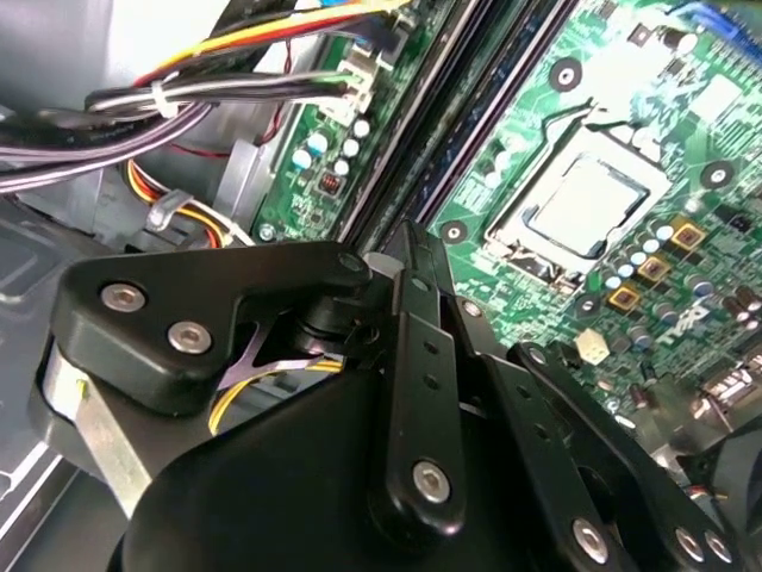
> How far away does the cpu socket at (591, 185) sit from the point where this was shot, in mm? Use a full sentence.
The cpu socket at (591, 185) has a depth from the camera of 187 mm.
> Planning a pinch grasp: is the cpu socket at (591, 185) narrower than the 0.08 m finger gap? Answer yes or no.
Yes
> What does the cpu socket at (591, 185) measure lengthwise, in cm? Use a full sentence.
In the real world, the longest dimension of the cpu socket at (591, 185) is about 7.2 cm.
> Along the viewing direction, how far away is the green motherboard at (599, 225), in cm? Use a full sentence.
In this image, the depth of the green motherboard at (599, 225) is roughly 19.7 cm.
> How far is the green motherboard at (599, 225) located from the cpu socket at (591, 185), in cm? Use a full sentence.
The straight-line distance between the green motherboard at (599, 225) and the cpu socket at (591, 185) is 1.9 cm.
